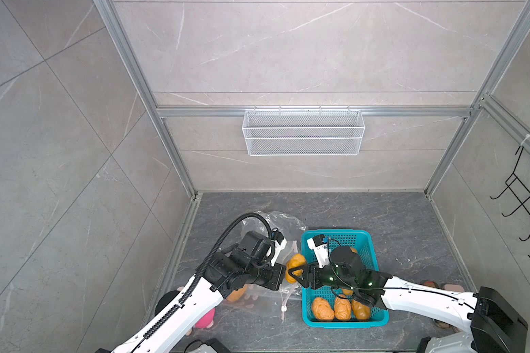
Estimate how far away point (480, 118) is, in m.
0.939
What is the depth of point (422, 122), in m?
0.997
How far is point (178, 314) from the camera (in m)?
0.435
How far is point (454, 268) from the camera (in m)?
0.980
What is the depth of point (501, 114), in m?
0.804
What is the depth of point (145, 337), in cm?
40.0
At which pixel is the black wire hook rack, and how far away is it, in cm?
(517, 187), 78.8 cm
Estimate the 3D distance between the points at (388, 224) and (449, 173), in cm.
38.2
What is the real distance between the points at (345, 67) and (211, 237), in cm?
83.2
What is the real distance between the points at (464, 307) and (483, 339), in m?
0.054
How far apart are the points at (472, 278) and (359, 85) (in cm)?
86.8
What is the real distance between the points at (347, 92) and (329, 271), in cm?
64.4
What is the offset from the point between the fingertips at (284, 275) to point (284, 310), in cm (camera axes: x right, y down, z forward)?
0.0, 9.9, -1.1
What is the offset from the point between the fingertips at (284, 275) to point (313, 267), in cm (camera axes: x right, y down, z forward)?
8.0, -3.7, -5.6
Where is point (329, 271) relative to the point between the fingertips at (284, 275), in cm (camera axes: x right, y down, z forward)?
12.4, -2.5, -5.3
